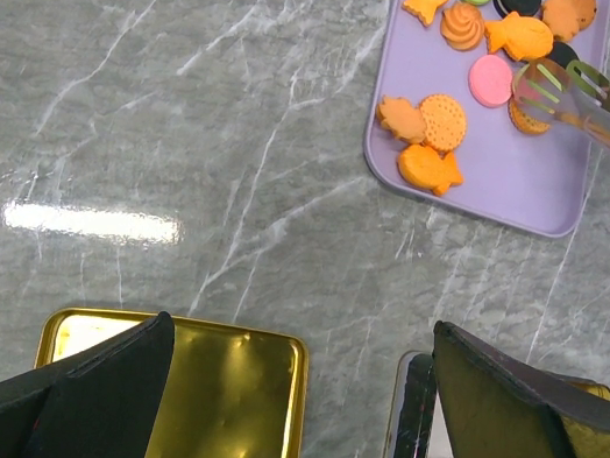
### Is the cookies closer to the image's right edge than to its left edge?
Yes

### Which direction of camera yaw, right or left, would take the purple tray seen at (508, 190) farther from the middle of the image?
Left

